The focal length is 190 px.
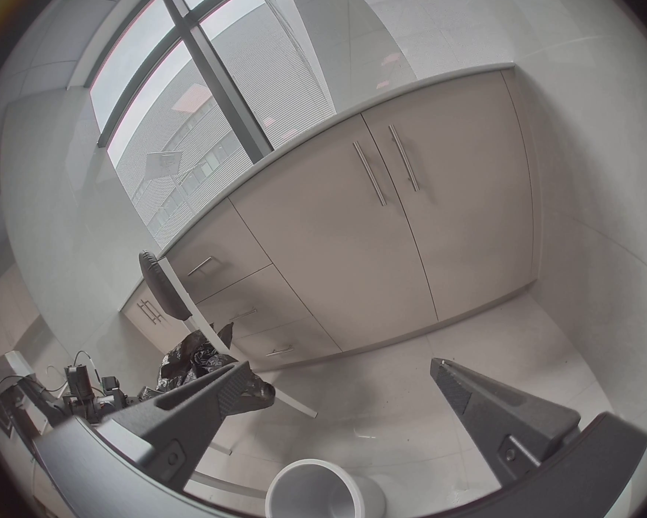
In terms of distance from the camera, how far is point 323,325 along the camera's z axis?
2.088 feet

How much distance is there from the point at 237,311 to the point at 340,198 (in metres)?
0.542

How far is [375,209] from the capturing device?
0.429 metres

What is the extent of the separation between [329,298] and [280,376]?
0.631m

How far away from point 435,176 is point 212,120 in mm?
1053

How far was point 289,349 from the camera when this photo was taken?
28.27 inches

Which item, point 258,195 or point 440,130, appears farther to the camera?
point 258,195

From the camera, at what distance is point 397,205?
41.7 cm

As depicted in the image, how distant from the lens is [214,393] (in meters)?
0.059

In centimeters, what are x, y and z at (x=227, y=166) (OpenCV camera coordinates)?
(-50.0, -47.8, 88.9)

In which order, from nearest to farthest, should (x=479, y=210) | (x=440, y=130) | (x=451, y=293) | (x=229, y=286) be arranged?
(x=440, y=130), (x=479, y=210), (x=451, y=293), (x=229, y=286)

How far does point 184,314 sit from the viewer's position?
0.388m

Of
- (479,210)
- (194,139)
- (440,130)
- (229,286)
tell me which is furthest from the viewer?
(194,139)

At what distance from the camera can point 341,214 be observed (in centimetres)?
44.9

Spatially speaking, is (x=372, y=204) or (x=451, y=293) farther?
(x=451, y=293)

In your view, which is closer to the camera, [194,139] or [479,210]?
[479,210]

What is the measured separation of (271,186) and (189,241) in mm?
337

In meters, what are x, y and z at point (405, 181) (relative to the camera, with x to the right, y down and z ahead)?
(0.181, -0.173, 0.389)

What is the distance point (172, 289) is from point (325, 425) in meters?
0.680

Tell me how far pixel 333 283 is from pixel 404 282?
20.2cm

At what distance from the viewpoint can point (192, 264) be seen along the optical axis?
0.585 meters

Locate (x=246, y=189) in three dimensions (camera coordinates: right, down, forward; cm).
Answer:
(-19.1, -17.3, 44.6)

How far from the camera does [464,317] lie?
61.9 cm
